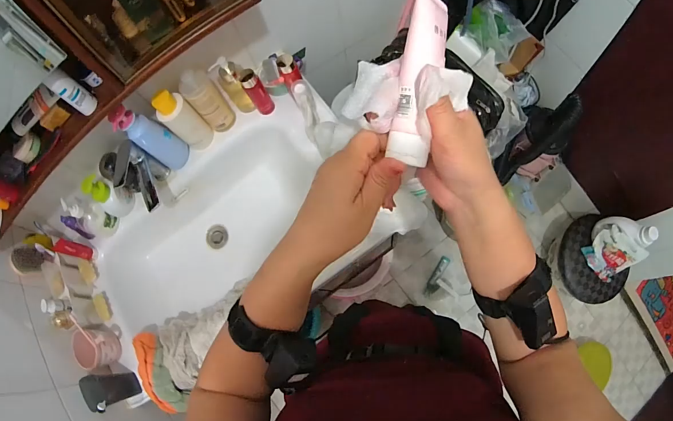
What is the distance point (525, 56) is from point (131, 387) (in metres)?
1.364

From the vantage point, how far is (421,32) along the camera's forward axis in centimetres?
23.8

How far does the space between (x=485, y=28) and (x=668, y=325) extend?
1.532 meters

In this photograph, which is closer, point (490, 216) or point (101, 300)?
point (490, 216)

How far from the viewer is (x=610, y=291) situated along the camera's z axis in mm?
957

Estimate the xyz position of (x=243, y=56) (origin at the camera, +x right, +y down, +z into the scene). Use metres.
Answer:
(-0.221, -0.349, 0.740)

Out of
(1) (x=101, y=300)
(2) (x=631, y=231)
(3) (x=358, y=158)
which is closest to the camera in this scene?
(3) (x=358, y=158)

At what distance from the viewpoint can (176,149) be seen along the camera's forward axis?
0.739 m

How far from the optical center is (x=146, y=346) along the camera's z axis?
2.222 ft

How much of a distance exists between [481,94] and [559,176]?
2.373 ft

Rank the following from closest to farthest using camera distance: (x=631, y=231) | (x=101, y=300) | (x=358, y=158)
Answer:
(x=358, y=158) → (x=101, y=300) → (x=631, y=231)

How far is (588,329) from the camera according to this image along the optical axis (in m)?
1.164

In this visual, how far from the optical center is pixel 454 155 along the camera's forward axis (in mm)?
255

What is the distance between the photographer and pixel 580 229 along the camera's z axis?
1.018 meters

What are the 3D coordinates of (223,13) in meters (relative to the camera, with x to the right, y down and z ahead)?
(-0.183, -0.303, 0.471)

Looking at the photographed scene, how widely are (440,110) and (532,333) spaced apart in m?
0.211

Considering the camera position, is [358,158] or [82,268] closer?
[358,158]

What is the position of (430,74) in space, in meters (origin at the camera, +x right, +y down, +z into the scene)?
(0.065, -0.095, 0.228)

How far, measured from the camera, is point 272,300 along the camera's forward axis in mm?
291

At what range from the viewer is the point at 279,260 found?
0.968ft

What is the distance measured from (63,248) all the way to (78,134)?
370mm

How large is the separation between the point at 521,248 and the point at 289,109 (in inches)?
24.77
